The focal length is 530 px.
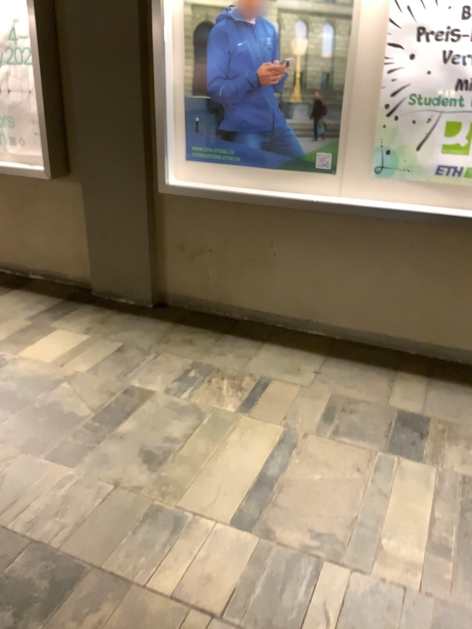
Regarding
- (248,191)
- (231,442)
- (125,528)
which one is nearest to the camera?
(125,528)

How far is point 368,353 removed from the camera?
2.78 m

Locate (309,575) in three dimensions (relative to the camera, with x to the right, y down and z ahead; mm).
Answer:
(217, 775, 1530)

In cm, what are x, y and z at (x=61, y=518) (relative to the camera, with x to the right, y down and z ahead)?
(-56, 68, 171)

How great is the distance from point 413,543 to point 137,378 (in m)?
1.40

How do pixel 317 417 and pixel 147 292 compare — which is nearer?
pixel 317 417

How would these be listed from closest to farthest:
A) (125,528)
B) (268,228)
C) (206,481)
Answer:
(125,528) → (206,481) → (268,228)

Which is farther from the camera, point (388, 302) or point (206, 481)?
point (388, 302)

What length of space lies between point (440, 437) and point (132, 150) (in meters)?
2.15

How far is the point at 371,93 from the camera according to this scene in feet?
7.89

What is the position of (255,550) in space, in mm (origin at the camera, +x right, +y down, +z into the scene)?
(63, 739, 1606)

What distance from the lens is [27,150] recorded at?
3.41 m

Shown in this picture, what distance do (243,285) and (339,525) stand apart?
1.65 meters

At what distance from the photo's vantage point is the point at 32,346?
278 centimetres

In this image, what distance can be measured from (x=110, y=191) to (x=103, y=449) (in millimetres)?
1661

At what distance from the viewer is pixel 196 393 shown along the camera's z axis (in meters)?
2.42

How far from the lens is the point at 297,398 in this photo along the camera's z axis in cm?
238

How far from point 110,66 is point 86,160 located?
1.80ft

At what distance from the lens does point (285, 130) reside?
2623mm

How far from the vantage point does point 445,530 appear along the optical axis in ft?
5.56

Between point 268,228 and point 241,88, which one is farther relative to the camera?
point 268,228

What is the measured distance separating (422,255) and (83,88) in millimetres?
2048

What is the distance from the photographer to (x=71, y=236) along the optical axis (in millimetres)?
3492
